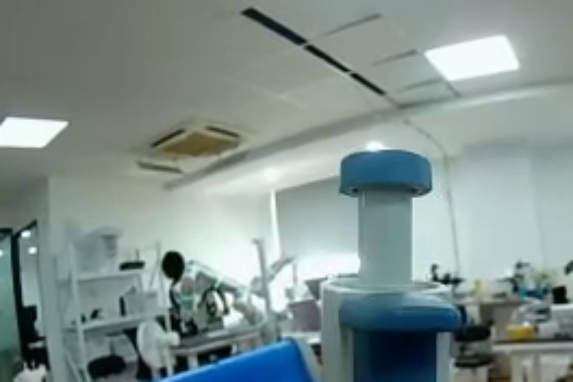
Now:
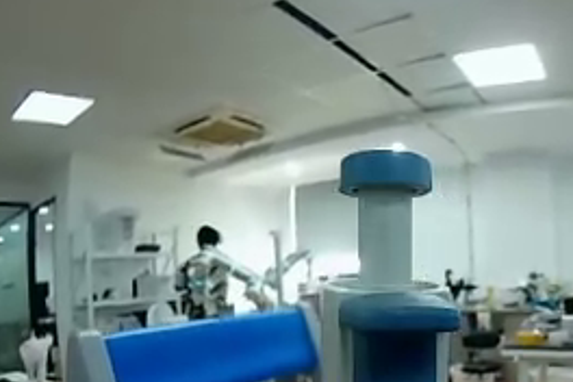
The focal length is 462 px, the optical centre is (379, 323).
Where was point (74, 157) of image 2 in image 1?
[53, 179]
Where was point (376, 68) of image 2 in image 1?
[348, 69]
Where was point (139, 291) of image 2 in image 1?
[127, 309]
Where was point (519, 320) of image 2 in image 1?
[508, 311]
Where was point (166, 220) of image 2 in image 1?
[148, 235]
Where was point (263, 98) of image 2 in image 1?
[237, 107]
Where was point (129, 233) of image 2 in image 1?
[112, 251]
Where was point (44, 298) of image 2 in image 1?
[33, 322]
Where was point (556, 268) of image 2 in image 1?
[542, 256]
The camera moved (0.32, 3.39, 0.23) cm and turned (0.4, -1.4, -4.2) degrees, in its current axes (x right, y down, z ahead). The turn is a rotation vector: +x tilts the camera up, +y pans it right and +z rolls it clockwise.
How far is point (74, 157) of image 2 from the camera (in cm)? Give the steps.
Same point in image 1: (53, 179)
Lens distortion: too large to triangulate
Depth by eye: about 387.1 cm
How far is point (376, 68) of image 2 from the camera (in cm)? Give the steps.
Same point in image 1: (348, 69)
Lens distortion: too large to triangulate
Depth by eye: about 303.0 cm
